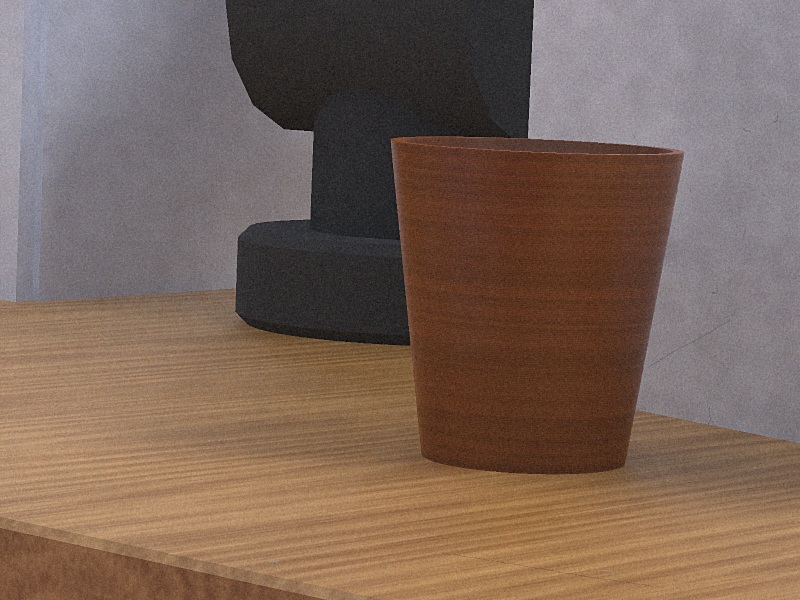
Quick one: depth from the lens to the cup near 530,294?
Approximately 80.2 centimetres.

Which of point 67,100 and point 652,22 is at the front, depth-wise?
Point 652,22.

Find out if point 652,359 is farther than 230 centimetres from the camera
No.

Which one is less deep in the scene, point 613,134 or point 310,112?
Point 613,134.

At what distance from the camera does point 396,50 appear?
Approximately 109.9 centimetres.

